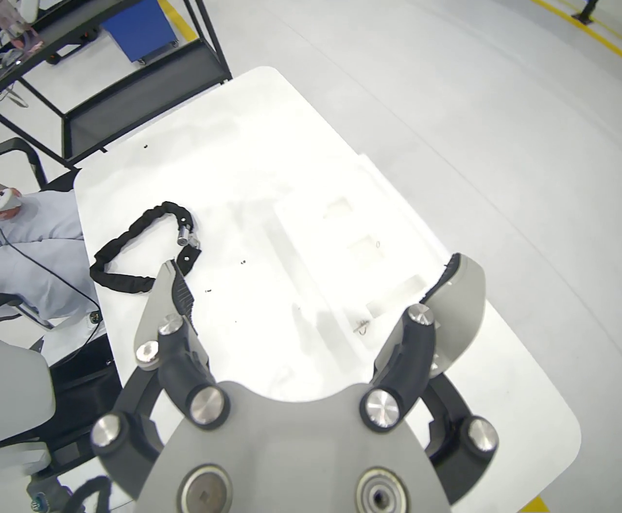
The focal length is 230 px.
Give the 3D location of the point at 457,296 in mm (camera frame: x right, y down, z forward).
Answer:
(56, 19, 83)

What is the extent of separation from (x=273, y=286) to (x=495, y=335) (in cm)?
37.1

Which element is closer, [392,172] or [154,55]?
[392,172]

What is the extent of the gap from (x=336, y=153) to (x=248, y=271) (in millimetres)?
300

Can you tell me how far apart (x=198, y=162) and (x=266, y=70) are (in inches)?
12.26

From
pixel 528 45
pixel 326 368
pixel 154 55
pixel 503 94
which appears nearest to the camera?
pixel 326 368

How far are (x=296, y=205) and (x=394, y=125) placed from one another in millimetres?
1029

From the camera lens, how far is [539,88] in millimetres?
1158

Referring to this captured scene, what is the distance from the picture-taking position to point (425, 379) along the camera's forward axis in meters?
0.068

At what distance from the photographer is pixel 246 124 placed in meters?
0.542

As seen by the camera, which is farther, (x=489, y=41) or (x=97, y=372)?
(x=489, y=41)

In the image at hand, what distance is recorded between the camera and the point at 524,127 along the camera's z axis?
1.088m

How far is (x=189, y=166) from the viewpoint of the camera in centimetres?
52.1

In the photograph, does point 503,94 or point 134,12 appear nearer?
point 503,94

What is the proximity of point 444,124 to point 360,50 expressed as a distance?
737mm

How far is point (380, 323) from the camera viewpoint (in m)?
0.342

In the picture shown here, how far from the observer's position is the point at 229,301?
0.413 metres

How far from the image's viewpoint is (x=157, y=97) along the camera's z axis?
0.919 meters

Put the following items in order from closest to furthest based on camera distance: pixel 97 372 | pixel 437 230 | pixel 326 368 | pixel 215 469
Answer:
1. pixel 215 469
2. pixel 326 368
3. pixel 97 372
4. pixel 437 230

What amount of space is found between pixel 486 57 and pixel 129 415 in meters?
2.011

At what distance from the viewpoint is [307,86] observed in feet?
4.350

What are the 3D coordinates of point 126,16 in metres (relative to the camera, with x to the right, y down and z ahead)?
(-1.198, -1.518, 1.373)

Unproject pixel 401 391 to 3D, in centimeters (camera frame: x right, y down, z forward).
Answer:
(2.7, 4.2, 6.3)
